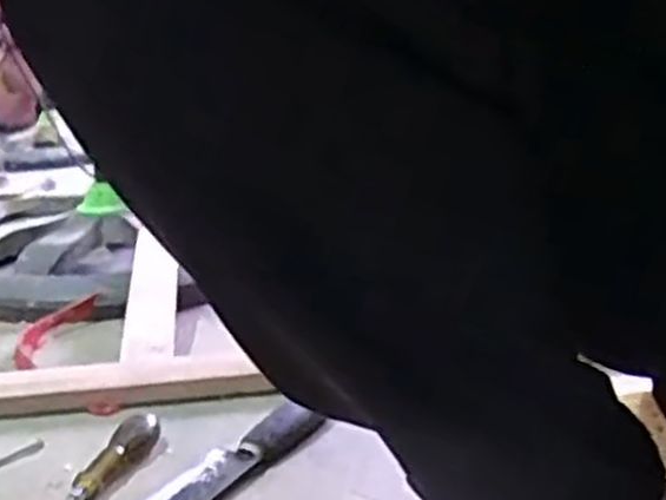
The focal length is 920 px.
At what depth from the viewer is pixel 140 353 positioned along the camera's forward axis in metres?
0.876

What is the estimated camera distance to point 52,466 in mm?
717

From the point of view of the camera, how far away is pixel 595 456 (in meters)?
0.409

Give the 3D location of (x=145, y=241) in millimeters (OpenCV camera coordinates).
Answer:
(-224, -8, 1066)

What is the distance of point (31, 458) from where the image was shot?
73.4cm

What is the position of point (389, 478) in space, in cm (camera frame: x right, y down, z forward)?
(3.9, 17.0, 67.8)

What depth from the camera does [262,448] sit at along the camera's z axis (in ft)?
2.308

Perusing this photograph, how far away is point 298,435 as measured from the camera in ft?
2.393

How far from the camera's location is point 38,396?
2.683ft

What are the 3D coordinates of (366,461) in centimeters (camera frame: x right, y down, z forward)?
(2.3, 16.5, 70.7)

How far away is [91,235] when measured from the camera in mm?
1174

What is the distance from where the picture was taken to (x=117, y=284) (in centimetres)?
109.4
